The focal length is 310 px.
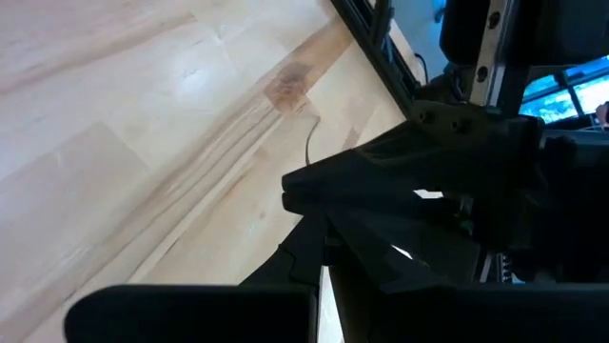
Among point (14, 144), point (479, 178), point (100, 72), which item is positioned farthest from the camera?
point (100, 72)

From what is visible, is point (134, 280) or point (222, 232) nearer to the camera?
point (134, 280)

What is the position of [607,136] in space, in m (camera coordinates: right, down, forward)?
(0.117, -0.013, 0.118)

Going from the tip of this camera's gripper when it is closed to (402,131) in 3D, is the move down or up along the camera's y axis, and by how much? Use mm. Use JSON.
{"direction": "up", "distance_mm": 36}

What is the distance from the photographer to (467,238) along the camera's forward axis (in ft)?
0.445

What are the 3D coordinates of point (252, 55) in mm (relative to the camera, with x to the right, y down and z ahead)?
(-51, -113, 304)

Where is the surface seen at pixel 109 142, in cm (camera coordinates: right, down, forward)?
(-12.6, -1.8, 19.9)

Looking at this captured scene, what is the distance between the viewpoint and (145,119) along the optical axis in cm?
21.7

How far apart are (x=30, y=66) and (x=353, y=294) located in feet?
0.729

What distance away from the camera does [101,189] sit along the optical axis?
189mm

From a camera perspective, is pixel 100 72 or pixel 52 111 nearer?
pixel 52 111

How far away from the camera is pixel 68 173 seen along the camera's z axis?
17.9 cm

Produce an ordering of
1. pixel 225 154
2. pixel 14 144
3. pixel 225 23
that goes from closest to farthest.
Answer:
1. pixel 14 144
2. pixel 225 154
3. pixel 225 23

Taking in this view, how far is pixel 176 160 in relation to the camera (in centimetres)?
22.6

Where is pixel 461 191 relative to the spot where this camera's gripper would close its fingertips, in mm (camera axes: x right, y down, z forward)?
(55, -9, 19)

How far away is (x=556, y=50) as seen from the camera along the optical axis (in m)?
0.118

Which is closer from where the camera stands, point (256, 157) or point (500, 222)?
point (500, 222)

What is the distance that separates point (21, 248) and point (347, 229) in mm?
175

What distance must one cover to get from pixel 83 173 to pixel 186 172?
64 mm

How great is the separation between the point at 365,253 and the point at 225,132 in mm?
213

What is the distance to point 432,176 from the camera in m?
0.126

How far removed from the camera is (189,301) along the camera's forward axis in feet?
0.111

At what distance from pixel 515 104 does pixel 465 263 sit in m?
0.071

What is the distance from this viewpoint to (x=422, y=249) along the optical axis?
0.136 meters

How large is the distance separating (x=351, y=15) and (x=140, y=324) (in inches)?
18.76

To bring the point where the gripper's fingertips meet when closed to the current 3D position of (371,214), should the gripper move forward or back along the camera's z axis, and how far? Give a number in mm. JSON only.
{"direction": "forward", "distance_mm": 25}

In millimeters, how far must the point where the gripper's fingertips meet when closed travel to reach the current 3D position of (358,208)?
27
